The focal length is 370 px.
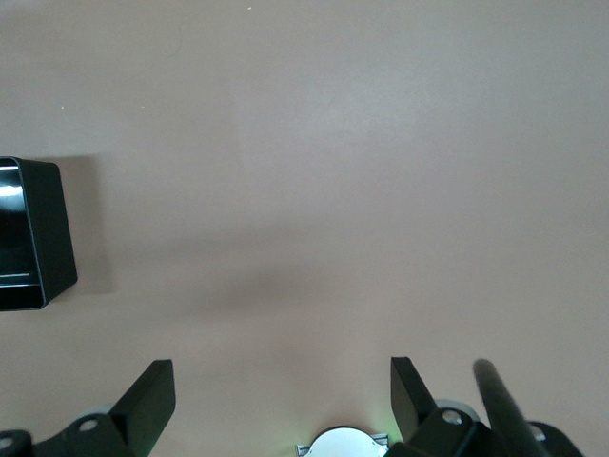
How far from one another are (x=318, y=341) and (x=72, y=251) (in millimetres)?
482

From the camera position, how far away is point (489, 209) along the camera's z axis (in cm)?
64.9

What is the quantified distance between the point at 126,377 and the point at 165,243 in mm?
288

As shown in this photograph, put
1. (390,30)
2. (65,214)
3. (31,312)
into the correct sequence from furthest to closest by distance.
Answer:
(31,312), (65,214), (390,30)

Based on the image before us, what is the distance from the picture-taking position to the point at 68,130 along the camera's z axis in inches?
24.89

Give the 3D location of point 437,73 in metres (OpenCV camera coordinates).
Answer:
(0.217, -0.260, 0.608)

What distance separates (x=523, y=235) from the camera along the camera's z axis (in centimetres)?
65.7

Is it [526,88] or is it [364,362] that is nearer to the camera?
[526,88]

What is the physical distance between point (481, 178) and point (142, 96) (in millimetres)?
599

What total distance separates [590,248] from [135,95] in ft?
2.776

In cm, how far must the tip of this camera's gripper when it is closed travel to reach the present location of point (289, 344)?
56.0

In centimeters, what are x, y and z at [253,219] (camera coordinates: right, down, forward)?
(-9.5, -1.9, 65.7)

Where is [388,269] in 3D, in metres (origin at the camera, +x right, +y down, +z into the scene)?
(0.149, 0.073, 0.671)

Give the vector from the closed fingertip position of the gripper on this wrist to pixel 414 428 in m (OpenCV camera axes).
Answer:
(0.045, 0.004, -0.046)

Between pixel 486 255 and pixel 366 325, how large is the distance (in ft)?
0.828

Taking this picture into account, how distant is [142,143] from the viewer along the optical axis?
0.635 m

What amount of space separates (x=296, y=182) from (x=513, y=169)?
378 millimetres

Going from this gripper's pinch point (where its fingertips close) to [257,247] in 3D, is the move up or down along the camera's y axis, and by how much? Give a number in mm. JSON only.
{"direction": "up", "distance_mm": 29}

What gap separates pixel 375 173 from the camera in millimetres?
640

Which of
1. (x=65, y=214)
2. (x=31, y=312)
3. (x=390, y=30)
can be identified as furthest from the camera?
(x=31, y=312)

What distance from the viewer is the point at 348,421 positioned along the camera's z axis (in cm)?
73.0

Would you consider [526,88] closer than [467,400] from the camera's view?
Yes

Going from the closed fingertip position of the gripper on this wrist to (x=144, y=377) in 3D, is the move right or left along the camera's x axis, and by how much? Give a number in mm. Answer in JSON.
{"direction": "left", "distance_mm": 49}

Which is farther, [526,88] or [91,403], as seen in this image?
[91,403]

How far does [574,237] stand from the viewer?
25.82 inches

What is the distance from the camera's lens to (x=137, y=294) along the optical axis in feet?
2.252

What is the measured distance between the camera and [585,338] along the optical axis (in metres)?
0.691
